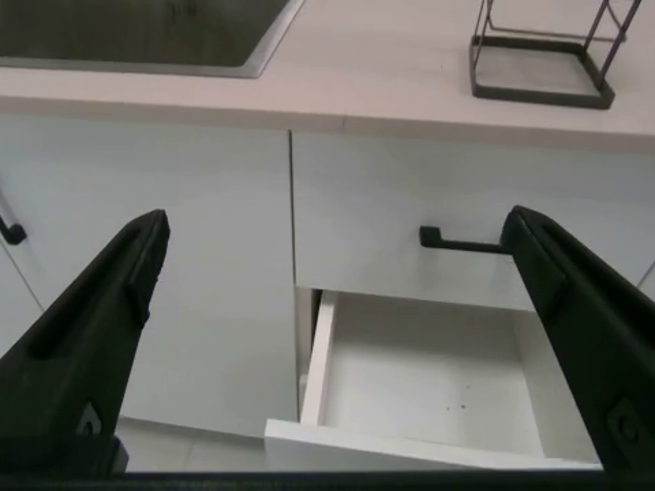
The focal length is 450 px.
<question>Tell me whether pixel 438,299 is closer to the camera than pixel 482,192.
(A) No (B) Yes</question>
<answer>A</answer>
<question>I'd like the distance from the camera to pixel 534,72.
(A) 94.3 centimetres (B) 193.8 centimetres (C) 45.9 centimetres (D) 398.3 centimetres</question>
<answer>C</answer>
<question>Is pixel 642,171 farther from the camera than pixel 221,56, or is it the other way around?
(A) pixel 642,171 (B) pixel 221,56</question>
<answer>B</answer>
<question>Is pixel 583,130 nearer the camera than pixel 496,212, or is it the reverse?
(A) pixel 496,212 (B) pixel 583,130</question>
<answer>B</answer>
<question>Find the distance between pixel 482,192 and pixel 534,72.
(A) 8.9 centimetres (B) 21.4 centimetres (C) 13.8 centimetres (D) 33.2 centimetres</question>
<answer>C</answer>
